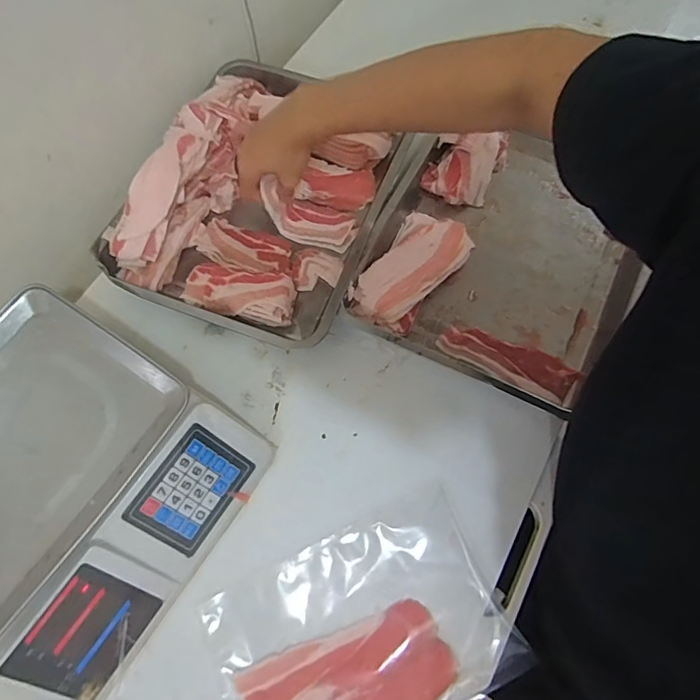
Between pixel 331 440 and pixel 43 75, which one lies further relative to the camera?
pixel 43 75

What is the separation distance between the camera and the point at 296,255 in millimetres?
680

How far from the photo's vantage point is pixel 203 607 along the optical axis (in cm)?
49.9

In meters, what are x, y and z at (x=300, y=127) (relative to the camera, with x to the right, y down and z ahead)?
(-0.055, -0.248, 0.533)

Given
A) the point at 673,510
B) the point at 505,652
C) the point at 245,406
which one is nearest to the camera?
the point at 673,510

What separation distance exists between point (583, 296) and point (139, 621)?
655 mm

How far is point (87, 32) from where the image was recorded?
660 millimetres

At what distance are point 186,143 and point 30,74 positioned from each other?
22.6 centimetres

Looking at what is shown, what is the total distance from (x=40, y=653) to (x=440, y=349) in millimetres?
529

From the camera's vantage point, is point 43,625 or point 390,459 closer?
point 43,625

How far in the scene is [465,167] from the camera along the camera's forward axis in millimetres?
691

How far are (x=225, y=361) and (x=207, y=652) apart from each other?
33.0 cm

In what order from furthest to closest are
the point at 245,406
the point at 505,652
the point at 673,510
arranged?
the point at 245,406, the point at 505,652, the point at 673,510

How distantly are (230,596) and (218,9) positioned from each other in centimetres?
81.4

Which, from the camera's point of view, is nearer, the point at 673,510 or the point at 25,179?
the point at 673,510

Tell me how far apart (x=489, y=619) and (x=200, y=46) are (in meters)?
0.88

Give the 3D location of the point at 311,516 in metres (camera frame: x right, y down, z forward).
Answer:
(-0.044, 0.190, 0.541)

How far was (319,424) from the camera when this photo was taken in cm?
58.6

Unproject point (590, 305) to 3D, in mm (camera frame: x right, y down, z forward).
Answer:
(316, -58, 636)

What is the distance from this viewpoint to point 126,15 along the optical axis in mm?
674

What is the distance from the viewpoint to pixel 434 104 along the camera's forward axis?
46.2cm

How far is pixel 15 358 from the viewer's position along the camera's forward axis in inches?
20.26

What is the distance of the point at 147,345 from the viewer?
2.064 feet
